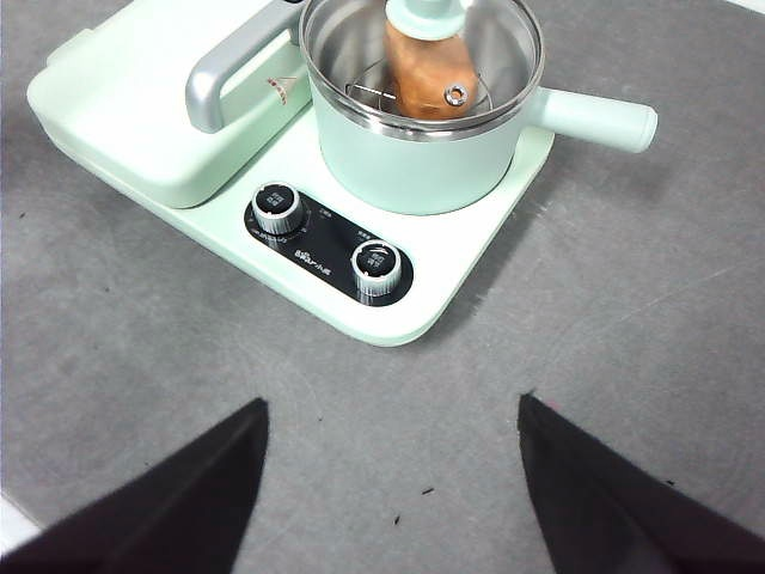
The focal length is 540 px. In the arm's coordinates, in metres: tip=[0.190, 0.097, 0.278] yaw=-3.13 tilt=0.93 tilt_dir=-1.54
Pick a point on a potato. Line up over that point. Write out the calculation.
Potato: pixel (429, 72)
Going straight down, the gripper lands at: (398, 548)
Error right in the image ≈ 0.020 m
Error up in the image ≈ 0.262 m
Image right, in the arm's axes = (cos(yaw), sin(yaw)) = (cos(-3.13), sin(-3.13)) = (-1.000, -0.012)
Image up, in the arm's axes = (-sin(yaw), cos(yaw)) = (0.012, -1.000)
Move = error right · image right + error up · image up = 0.020 · (-1.000, -0.012) + 0.262 · (0.012, -1.000) = (-0.017, -0.262) m
New position = tip + move = (0.190, 0.097) + (-0.017, -0.262) = (0.173, -0.165) m
Length of the move = √((-0.017)² + (-0.262)²) = 0.263 m
Lined up before the move (within 0.02 m)? 0.263 ≥ 0.02, so no
